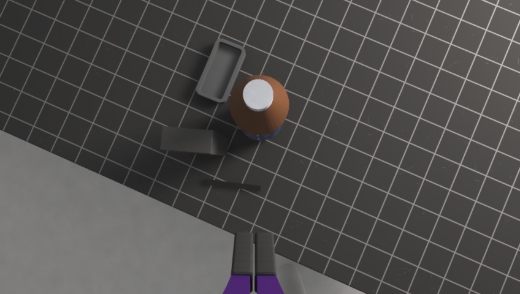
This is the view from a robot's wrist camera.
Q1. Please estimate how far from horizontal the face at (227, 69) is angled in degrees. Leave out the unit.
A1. 0

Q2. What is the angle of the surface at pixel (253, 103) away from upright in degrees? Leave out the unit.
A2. 90

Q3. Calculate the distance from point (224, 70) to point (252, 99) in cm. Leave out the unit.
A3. 20

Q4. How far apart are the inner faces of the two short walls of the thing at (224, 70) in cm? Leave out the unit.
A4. 8

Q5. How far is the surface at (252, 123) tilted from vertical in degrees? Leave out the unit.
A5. 32

